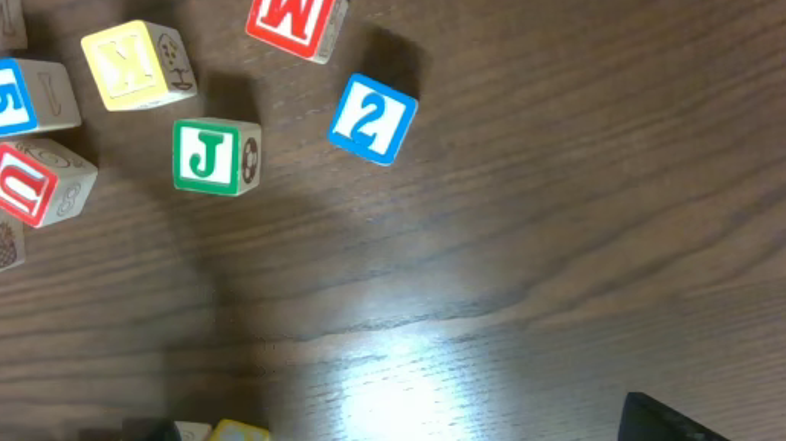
If a gradient fades the image to black at its top edge, which of the green cube near (215, 144) or the yellowish cube near (135, 52) would be dimmed more? Answer in JSON.
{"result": "the yellowish cube"}
If pixels are streamed from the bottom row upward, does the green cube near (215, 144) arrive after the yellowish cube near (135, 52)? Answer in JSON.
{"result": "no"}
Cutting the print down the middle and keeping only the left piece, would you still have most of the yellowish cube near (135, 52)? Answer in JSON.
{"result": "yes"}
For the quickest grab of the green cube near (215, 144), should the gripper parked at the right or left edge of the picture be used? Answer in JSON.
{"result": "left"}
